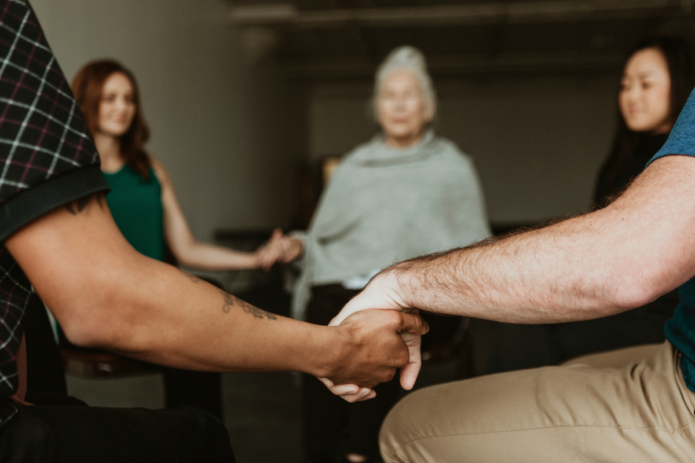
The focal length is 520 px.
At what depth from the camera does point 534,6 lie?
18.8ft

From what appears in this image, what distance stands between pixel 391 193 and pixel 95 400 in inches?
62.6

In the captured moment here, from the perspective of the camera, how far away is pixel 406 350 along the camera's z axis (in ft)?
3.10

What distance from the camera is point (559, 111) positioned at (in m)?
9.52

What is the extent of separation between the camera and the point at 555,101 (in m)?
9.48

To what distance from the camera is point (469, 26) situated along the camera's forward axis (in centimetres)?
641

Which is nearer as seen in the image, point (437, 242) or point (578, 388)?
point (578, 388)

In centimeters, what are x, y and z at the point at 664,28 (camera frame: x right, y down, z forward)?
(390, -250, 642)

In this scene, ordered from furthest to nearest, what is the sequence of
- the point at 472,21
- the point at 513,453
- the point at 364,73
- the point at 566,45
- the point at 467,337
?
the point at 364,73
the point at 566,45
the point at 472,21
the point at 467,337
the point at 513,453

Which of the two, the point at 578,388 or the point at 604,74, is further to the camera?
the point at 604,74

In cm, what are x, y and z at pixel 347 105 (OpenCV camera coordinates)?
(-1, -239, 989)

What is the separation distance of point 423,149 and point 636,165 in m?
0.76

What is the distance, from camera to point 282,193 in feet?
26.4

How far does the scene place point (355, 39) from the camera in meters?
6.95

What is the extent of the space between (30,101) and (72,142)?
6 centimetres

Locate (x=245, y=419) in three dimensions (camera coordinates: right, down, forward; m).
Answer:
(-0.42, 0.78, 2.15)

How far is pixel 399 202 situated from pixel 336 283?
1.31 feet

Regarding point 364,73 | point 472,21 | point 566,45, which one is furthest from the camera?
point 364,73

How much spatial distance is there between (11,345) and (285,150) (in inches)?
305

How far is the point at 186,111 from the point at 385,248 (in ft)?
9.77

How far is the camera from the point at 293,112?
28.5 feet

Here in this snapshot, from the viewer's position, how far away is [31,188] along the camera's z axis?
0.53m
